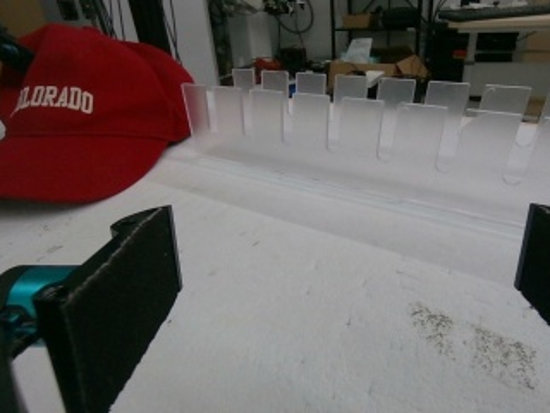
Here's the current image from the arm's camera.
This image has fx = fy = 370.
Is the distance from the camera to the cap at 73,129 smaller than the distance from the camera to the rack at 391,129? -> no
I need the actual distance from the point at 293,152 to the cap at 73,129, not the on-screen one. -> about 20.3 centimeters
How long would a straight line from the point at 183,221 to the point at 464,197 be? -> about 18.2 centimeters
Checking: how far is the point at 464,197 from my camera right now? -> about 22.0 centimeters
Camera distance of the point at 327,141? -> about 26.3 centimeters
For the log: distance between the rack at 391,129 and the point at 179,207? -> about 15.5 centimeters
